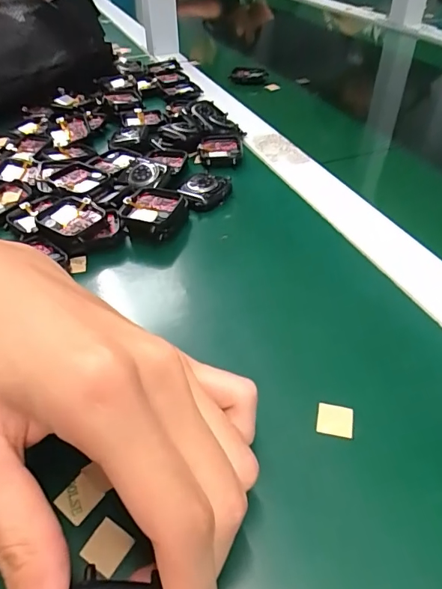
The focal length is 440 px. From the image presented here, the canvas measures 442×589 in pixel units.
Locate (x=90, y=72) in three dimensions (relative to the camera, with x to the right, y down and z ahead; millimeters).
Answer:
(-158, -269, 525)

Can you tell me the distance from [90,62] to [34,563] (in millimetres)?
530

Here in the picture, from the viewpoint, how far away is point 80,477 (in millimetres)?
190

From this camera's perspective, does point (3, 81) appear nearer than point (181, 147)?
No

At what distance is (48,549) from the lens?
0.13m

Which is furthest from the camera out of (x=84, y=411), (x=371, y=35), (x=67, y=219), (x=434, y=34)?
(x=371, y=35)

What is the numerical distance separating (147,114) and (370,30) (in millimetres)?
1120

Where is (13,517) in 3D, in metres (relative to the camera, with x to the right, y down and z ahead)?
(-0.062, 0.067, 0.134)

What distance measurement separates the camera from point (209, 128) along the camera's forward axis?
0.40 metres

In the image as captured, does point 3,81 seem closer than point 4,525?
No

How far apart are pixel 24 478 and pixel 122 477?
0.121 ft

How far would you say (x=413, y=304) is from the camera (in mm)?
262

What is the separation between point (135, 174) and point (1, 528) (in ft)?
0.89

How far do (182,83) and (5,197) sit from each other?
279 millimetres

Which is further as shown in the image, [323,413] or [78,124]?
[78,124]

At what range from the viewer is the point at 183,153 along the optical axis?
382mm

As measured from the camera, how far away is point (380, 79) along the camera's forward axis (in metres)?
0.84

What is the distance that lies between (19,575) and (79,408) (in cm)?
5.1

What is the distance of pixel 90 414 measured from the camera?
0.412 ft

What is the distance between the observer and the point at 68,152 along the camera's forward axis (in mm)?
400

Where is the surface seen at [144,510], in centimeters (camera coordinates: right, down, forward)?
(-2.2, 6.1, 12.7)

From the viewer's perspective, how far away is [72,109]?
45.0cm

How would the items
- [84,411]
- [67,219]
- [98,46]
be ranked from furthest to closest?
1. [98,46]
2. [67,219]
3. [84,411]
